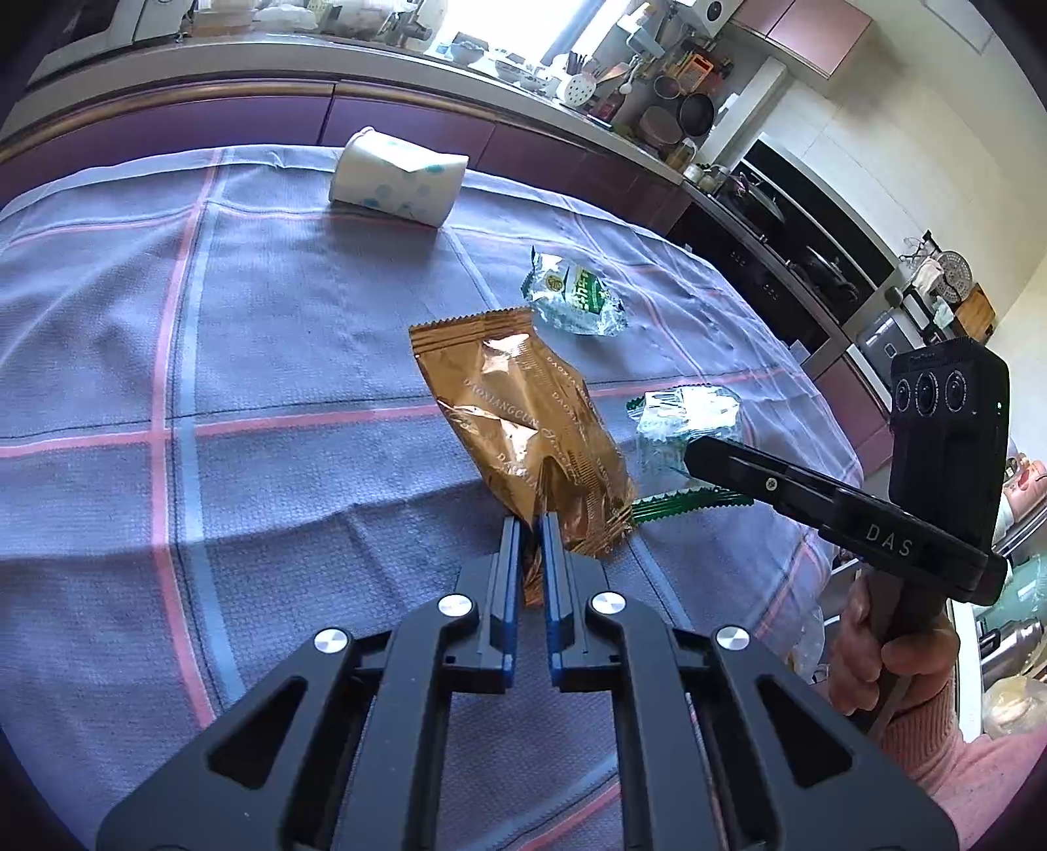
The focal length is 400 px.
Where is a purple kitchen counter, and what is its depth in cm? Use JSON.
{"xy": [419, 125], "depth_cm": 51.5}
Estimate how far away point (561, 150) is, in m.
0.800
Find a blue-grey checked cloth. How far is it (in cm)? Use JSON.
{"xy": [262, 328], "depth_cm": 13.9}
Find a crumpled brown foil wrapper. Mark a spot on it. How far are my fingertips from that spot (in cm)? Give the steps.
Where the fingertips would meet: at (526, 528), depth ≈ 13.1 cm
Crumpled brown foil wrapper: at (524, 419), depth ≈ 13.6 cm
Ahead = object depth − fingertip depth = 13.6 − 13.1 = 0.5 cm
Right of the fingertips ≈ -0.1 cm
Down from the fingertips ≈ -3.6 cm
Straight-line distance = √(ahead² + right² + down²) = √(0.5² + (-0.1)² + (-3.6)²) = 3.6 cm
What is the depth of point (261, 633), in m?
0.080
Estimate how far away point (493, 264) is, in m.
0.254
